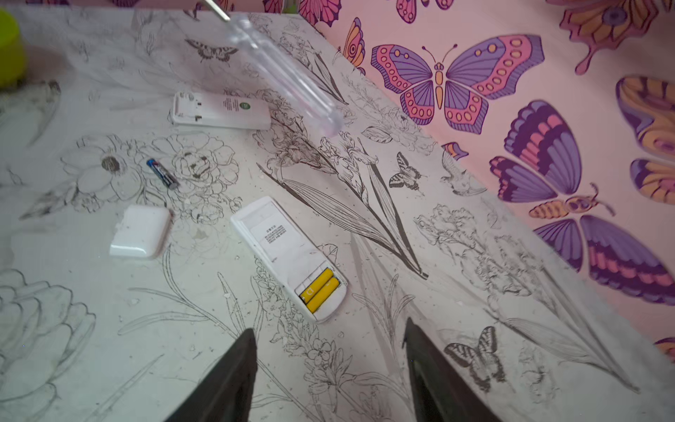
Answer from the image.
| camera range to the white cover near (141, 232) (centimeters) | 22.8 |
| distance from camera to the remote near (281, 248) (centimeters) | 26.2 |
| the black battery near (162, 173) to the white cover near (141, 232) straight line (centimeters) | 7.4 |
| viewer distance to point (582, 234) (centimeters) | 43.5 |
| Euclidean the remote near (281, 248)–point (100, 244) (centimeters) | 16.8 |
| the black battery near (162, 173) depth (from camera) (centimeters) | 27.2 |
